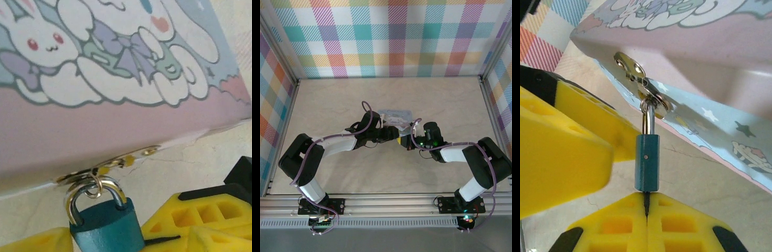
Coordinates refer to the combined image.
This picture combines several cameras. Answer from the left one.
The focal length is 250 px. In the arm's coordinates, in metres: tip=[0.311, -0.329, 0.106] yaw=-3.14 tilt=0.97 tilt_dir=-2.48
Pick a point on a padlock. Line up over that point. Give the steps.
Padlock: pixel (108, 228)
Where the gripper would land: (21, 211)
Error right in the picture ~ -0.006 m (measured parallel to the ground, though from here the point appears right of the landing spot)
Error up in the picture ~ 0.005 m (measured parallel to the ground, though from here the point appears below the landing spot)
Picture right, in the arm's axes = (cos(yaw), sin(yaw)) = (cos(-3.14), sin(-3.14)) = (-1.000, -0.002)
Picture up, in the arm's axes = (-sin(yaw), cos(yaw)) = (0.002, -1.000)
Move = error right * picture right + error up * picture up = -0.006 * (-1.000, -0.002) + 0.005 * (0.002, -1.000) = (0.006, -0.005) m
Target = tip + move = (0.311, -0.329) + (0.006, -0.005) = (0.317, -0.334) m
Distance to move = sqrt(0.006**2 + (-0.005)**2) = 0.008 m
Lined up already (within 0.02 m)? 0.008 < 0.02, so yes
